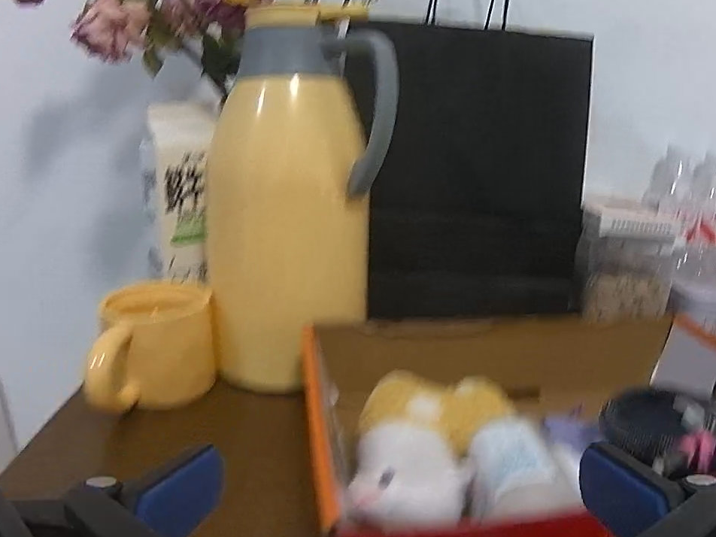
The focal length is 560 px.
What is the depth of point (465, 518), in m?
0.27
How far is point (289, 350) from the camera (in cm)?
44.0
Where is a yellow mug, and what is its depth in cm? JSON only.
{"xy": [152, 351], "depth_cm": 39.4}
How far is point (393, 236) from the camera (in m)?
0.57
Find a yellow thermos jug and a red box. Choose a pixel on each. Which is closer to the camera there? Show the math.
Yellow thermos jug: pixel (294, 171), depth: about 40.3 cm
Red box: pixel (553, 365), depth: about 45.7 cm
Comparison: 40.3 < 45.7
Closer to the camera: yellow thermos jug
